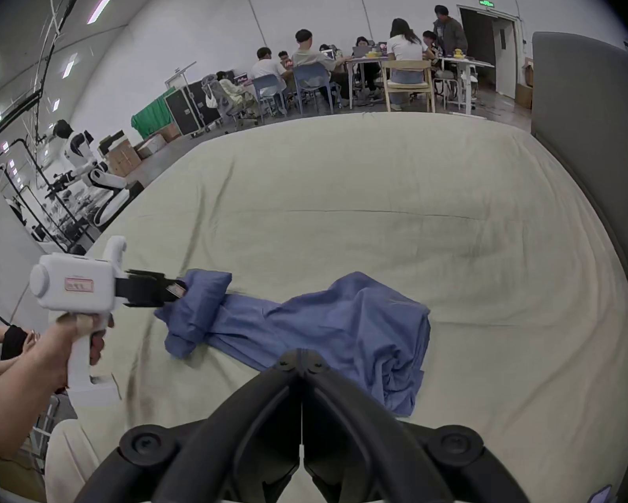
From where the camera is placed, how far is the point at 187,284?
12.83 inches

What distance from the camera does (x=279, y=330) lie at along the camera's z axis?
11.71 inches

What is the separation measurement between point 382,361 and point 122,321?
53.3cm

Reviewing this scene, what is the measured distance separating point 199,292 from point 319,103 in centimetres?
376.8

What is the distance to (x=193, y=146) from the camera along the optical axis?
152.96 inches

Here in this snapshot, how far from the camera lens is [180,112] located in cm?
393.4

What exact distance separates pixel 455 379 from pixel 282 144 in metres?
0.89

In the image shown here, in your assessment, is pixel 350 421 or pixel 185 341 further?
pixel 185 341

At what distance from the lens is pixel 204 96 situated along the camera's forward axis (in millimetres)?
3993

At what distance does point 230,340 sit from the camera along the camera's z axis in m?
0.30

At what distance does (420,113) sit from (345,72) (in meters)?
2.51

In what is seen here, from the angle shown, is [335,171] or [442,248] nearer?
[442,248]

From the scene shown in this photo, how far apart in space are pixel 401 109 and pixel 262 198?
3.00m

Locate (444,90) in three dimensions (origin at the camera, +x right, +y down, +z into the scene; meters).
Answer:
(1.971, -2.400, 2.438)

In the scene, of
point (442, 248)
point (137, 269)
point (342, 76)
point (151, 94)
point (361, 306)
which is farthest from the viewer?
point (151, 94)

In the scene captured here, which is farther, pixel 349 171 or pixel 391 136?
pixel 391 136

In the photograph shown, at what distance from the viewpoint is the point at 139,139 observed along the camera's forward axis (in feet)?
19.71

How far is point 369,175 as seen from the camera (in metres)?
0.53

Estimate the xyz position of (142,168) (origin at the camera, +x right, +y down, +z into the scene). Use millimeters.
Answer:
(-4428, -2215, 4470)

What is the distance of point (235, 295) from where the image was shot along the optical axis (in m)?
0.36

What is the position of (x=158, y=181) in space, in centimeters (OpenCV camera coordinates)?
(-85.3, -39.5, 101.0)

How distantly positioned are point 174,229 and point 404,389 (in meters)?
0.66

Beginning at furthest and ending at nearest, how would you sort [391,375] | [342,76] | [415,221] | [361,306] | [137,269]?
[342,76]
[137,269]
[415,221]
[361,306]
[391,375]
